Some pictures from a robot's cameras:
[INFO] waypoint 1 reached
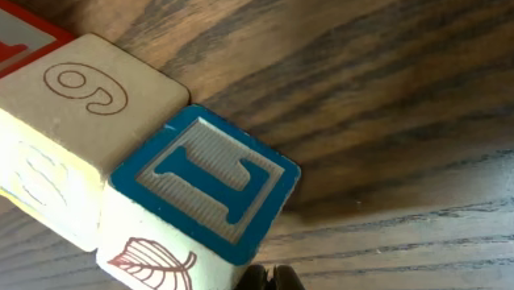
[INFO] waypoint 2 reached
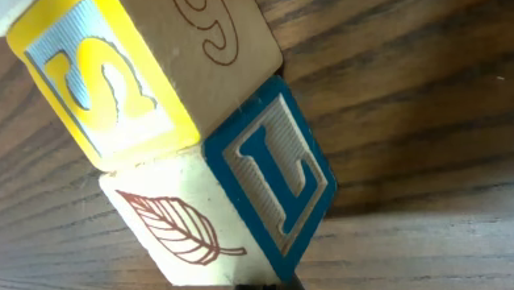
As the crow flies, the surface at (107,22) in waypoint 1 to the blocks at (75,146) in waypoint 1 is 33 mm.
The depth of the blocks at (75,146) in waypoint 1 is 79 mm.
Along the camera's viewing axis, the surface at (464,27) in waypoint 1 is 65 mm out.
